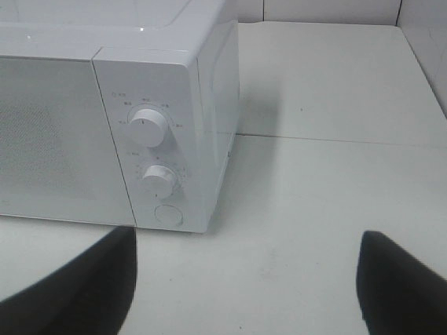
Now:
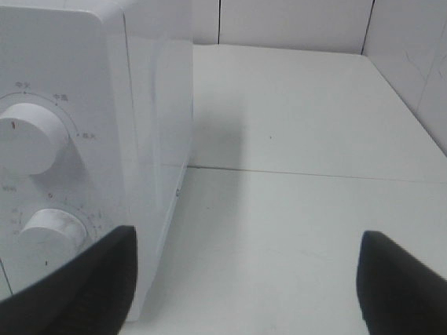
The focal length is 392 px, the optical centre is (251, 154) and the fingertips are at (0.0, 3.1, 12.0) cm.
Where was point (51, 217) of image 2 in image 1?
[158, 170]
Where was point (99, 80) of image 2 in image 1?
[185, 96]
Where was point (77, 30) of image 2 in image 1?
[174, 73]
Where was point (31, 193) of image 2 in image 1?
[147, 156]
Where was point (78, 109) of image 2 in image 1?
[174, 111]
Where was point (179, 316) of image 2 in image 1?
[230, 232]
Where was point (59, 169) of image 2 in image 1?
[163, 144]
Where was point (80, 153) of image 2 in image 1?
[174, 135]
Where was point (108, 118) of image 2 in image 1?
[189, 116]
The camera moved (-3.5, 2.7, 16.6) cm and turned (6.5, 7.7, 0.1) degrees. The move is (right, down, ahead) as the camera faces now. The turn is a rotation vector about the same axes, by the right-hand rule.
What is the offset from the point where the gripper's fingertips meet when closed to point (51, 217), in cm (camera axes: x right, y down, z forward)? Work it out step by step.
Match in image 1: (158, 170)
Lens distortion: small
With the camera's turn undone = (158, 170) rotated by (-6.5, -7.7, -0.1) degrees = (99, 217)
Shift in x = 99 - 51 = 48 px
Pixels from centre = 99 - 251 = -152 px
Depth = (focal length * move right - pixels from centre * move ahead) / shift = (392 * (-3.5) - (-152) * 16.6) / 48 = (-1372 - (-2523.2)) / 48 = 1151.2 / 48 = 24.0 cm
Right of the camera ~ -12.1 cm
Down from the camera ~ 3.8 cm
Offset = (right, down, depth) - fingertips = (-12.1, 3.8, 24.0) - (0.0, 3.1, 12.0) = (-12.1, 0.7, 12.0) cm
Would the fingertips close on that exact spot? no
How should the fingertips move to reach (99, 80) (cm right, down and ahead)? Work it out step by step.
Match in image 1: (185, 96)
Lens distortion: small
With the camera's turn undone = (185, 96) rotated by (-6.5, -7.7, -0.1) degrees = (130, 140)
Shift in y = 140 - 80 = 60 px
Pixels from centre = 140 - 154 = -14 px
Depth = (focal length * move down - pixels from centre * move ahead) / shift = (392 * 2.7 - (-14) * 16.6) / 60 = (1058.4 - (-232.4)) / 60 = 1290.8 / 60 = 21.5 cm
Right of the camera = (x - centre x) * depth / focal length = (99 - 251) * 21.5 / 392 = -8.3 cm
Down from the camera = (y - centre y) * depth / focal length = (80 - 154) * 21.5 / 392 = -4.1 cm
Offset = (right, down, depth) - fingertips = (-8.3, -4.1, 21.5) - (0.0, 3.1, 12.0) = (-8.3, -7.2, 9.5) cm
Would the fingertips close on that exact spot? no
